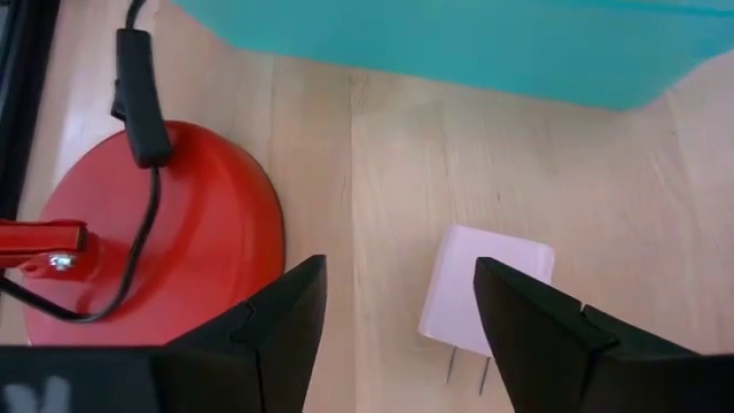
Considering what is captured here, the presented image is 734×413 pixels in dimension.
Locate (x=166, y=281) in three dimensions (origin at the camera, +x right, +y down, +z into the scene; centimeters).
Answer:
(-9.5, 3.3, 17.1)

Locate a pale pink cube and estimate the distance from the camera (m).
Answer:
(457,285), 0.137 m

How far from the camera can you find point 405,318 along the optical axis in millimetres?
161

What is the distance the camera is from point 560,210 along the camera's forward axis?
152 millimetres

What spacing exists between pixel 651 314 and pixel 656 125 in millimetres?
75

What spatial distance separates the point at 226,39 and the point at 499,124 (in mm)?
162

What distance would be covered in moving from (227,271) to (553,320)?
0.452 feet

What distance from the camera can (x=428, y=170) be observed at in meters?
0.17

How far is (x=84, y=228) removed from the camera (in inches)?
5.83

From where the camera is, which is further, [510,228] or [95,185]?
[95,185]

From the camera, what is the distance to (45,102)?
26.8 cm

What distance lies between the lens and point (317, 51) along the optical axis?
0.644ft

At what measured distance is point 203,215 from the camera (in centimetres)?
17.4

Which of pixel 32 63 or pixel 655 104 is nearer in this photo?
pixel 655 104

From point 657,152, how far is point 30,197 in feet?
1.18

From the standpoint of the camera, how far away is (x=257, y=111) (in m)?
0.21

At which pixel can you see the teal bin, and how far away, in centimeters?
(459, 47), 15.0 centimeters

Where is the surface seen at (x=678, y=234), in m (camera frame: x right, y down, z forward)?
(0.116, 0.009, 0.139)

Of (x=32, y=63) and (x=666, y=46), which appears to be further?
(x=32, y=63)
